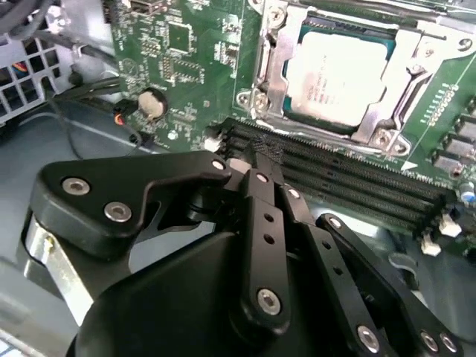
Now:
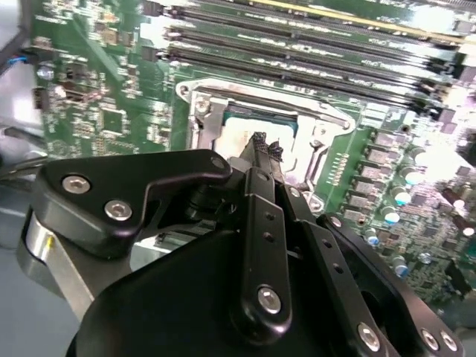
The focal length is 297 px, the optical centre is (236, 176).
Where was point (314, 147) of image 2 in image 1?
[412, 74]
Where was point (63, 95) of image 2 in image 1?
[129, 6]
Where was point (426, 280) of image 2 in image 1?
out of view
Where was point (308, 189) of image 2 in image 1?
[394, 127]
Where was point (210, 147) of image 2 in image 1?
[281, 70]
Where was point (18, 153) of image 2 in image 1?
[95, 73]
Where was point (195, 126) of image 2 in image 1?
[267, 43]
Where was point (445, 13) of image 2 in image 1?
out of view
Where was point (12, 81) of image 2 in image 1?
out of view
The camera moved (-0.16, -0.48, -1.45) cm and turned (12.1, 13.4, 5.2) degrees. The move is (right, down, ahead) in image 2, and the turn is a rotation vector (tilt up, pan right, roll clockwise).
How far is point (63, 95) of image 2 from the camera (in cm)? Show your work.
Same point in image 1: (129, 6)
Lens distortion: small
Without the rotation = (129, 6) rotated by (-12.1, -13.4, -5.2) degrees = (43, 80)
Parallax in x = 43 - 63 = -20 px
Pixels from centre = 43 - 236 = -193 px
Depth = (focal length × move right - pixels from centre × move ahead) / parallax = (297 × (-0.16) - (-193) × (-1.45)) / (-20) = (-47.52 - 279.85) / (-20) = -327.37 / (-20) = 16.4 cm
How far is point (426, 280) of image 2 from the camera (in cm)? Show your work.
Same point in image 1: out of view, so can't triangulate
Depth by eye ≈ 20.8 cm
